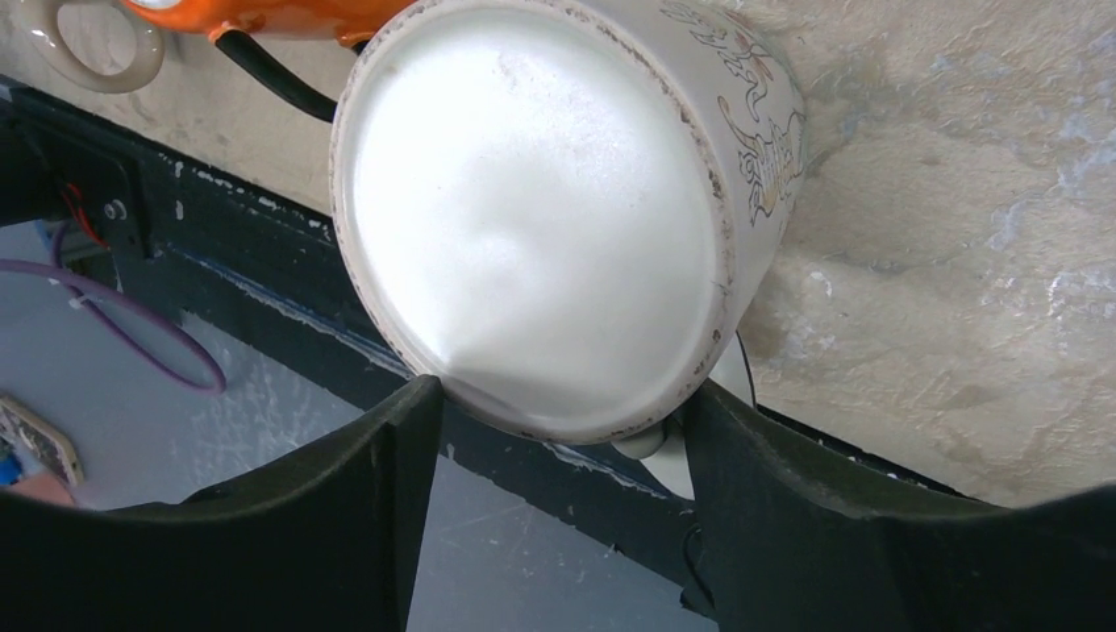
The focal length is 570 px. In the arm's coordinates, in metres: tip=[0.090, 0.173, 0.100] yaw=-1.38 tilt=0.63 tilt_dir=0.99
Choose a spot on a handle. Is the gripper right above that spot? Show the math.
Handle: at (133, 78)
Spot straight below the gripper: (562, 383)
Offset right in the picture ≈ -0.273 m
Offset up in the picture ≈ 0.063 m
Picture right, in the arm's axes = (cos(yaw), sin(yaw)) = (cos(-1.38), sin(-1.38)) = (0.190, -0.982)
Picture up, in the arm's axes = (-sin(yaw), cos(yaw)) = (0.982, 0.190)
Move = offset right * picture right + offset up * picture up = -0.273 * (0.190, -0.982) + 0.063 * (0.982, 0.190) = (0.010, 0.280) m
Target = tip + move = (0.090, 0.173) + (0.010, 0.280) = (0.100, 0.453) m
Distance to move = sqrt(0.010^2 + 0.280^2) = 0.280 m
Lined up (within 0.02 m)? 0.280 >= 0.02, so no
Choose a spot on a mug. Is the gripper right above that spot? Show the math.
Mug: at (567, 165)
Spot straight below the gripper: (562, 383)
Offset right in the picture ≈ 0.009 m
Offset up in the picture ≈ 0.059 m
Picture right, in the arm's axes = (cos(yaw), sin(yaw)) = (cos(-1.38), sin(-1.38)) = (0.190, -0.982)
Picture up, in the arm's axes = (-sin(yaw), cos(yaw)) = (0.982, 0.190)
Move = offset right * picture right + offset up * picture up = 0.009 * (0.190, -0.982) + 0.059 * (0.982, 0.190) = (0.060, 0.002) m
Target = tip + move = (0.090, 0.173) + (0.060, 0.002) = (0.150, 0.175) m
Distance to move = sqrt(0.060^2 + 0.002^2) = 0.060 m
Lined up (within 0.02 m)? 0.060 >= 0.02, so no
